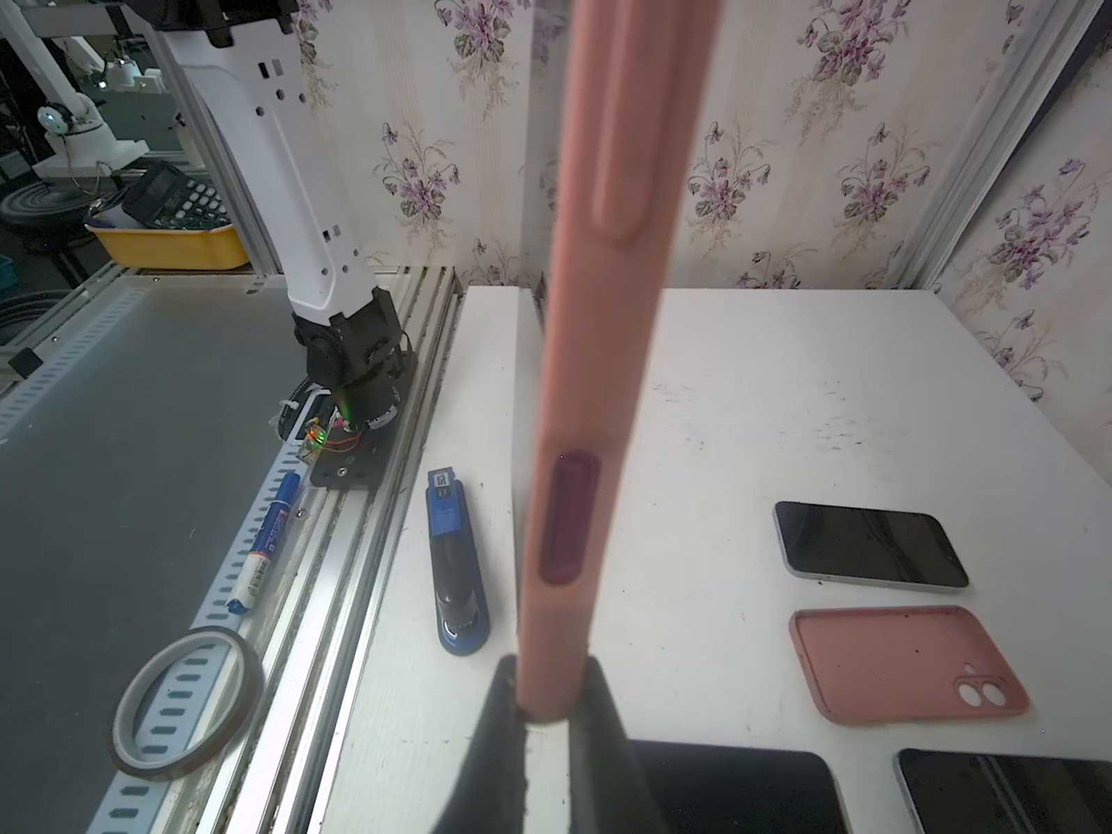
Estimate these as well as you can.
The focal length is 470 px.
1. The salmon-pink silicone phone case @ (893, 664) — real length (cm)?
about 15.6 cm
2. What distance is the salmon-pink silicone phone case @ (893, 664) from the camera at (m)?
about 0.359 m
